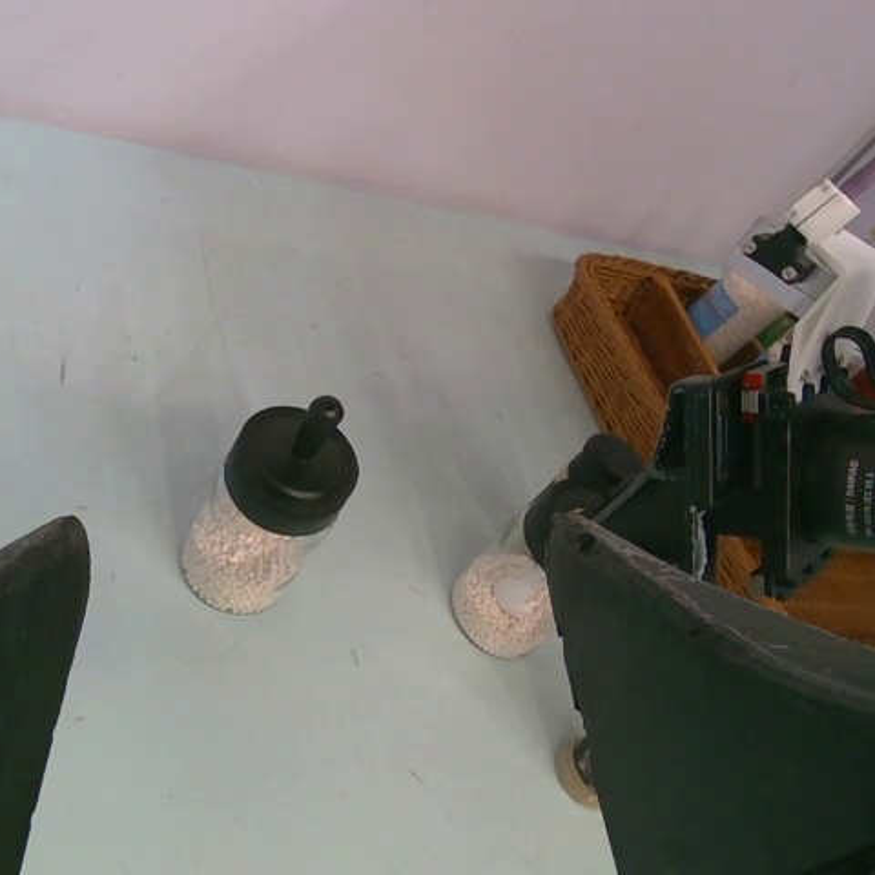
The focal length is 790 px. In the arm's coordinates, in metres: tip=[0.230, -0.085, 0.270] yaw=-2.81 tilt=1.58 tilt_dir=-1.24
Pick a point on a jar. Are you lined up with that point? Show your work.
Jar: pixel (285, 482)
Going straight down, the gripper lands at: (102, 852)
Offset right in the image ≈ 0.043 m
Offset up in the image ≈ 0.134 m
Image right, in the arm's axes = (cos(yaw), sin(yaw)) = (cos(-2.81), sin(-2.81)) = (-0.946, -0.326)
Image up, in the arm's axes = (-sin(yaw), cos(yaw)) = (0.326, -0.946)
Move = offset right * image right + offset up * image up = 0.043 * (-0.946, -0.326) + 0.134 * (0.326, -0.946) = (0.003, -0.141) m
Target = tip + move = (0.230, -0.085) + (0.003, -0.141) = (0.233, -0.226) m
Length of the move = sqrt(0.003^2 + (-0.141)^2) = 0.141 m
Lined up (within 0.02 m)? 0.141 >= 0.02, so no
